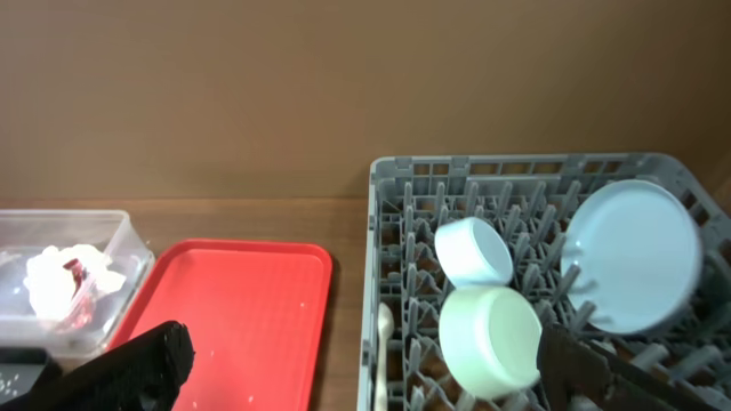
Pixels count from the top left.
fingertip plane to the mint-green bowl at pixel (491, 336) (meters)	0.19
fingertip plane to the white plastic spoon at pixel (383, 327) (meters)	0.30
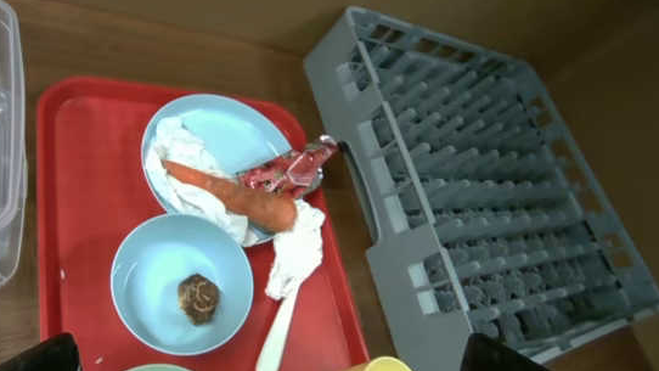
fingertip plane to the bowls at pixel (152, 305) (meters)	0.20
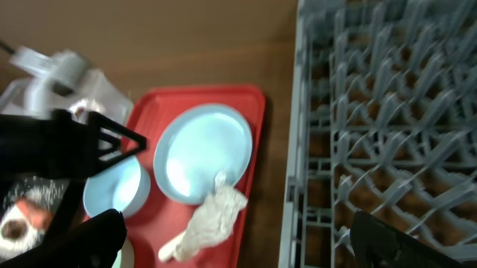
fingertip plane to the grey dishwasher rack at pixel (387, 112) (meters)	0.21
